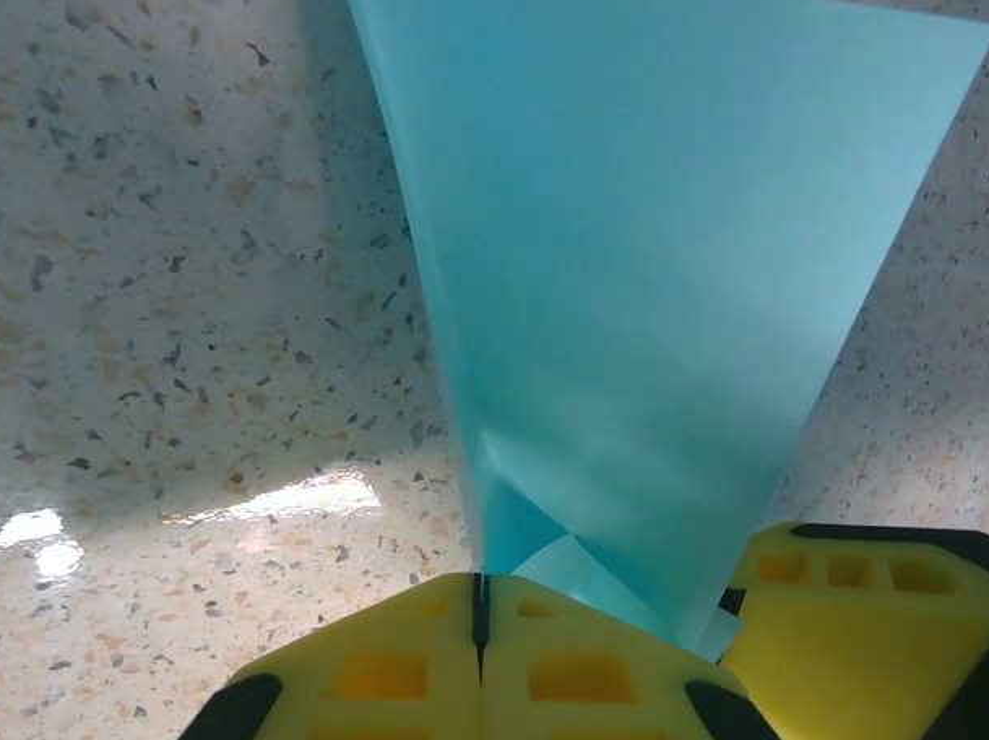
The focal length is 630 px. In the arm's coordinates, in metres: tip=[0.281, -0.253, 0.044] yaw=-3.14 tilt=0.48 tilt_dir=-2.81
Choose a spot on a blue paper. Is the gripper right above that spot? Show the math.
Blue paper: pixel (660, 180)
Spot straight below the gripper: (407, 503)
Error right in the image ≈ 0.028 m
Error up in the image ≈ 0.060 m
Image right, in the arm's axes = (cos(yaw), sin(yaw)) = (cos(-3.14), sin(-3.14)) = (-1.000, -0.002)
Image up, in the arm's axes = (-sin(yaw), cos(yaw)) = (0.002, -1.000)
Move = error right × image right + error up × image up = 0.028 × (-1.000, -0.002) + 0.060 × (0.002, -1.000) = (-0.028, -0.060) m
Target = tip + move = (0.281, -0.253) + (-0.028, -0.060) = (0.253, -0.313) m
Length of the move = √((-0.028)² + (-0.060)²) = 0.066 m
Lined up (within 0.02 m)? 0.066 ≥ 0.02, so no
